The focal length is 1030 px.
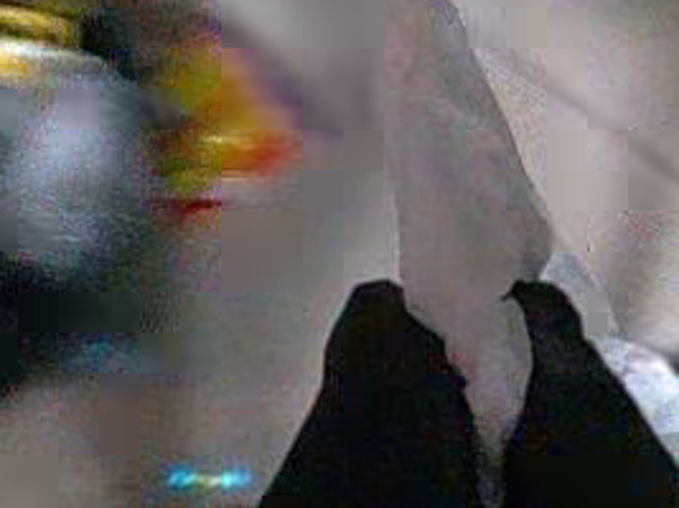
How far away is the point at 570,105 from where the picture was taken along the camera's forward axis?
692 millimetres

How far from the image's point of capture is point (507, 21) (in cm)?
69.7

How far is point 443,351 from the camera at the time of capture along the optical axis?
0.078 m

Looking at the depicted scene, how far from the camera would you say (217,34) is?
2.287 ft

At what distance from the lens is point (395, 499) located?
2.54 inches

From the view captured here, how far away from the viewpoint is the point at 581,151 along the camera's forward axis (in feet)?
2.263

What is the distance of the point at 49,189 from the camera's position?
0.515 m

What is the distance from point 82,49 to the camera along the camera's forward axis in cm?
54.2

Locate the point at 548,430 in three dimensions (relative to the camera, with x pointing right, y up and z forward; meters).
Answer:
(0.014, -0.012, 0.069)

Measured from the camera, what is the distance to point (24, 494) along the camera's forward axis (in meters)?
0.657

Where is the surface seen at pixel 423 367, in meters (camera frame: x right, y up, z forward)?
(0.006, -0.008, 0.075)

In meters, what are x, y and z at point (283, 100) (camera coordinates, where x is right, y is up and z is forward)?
(-0.037, 0.103, 0.691)
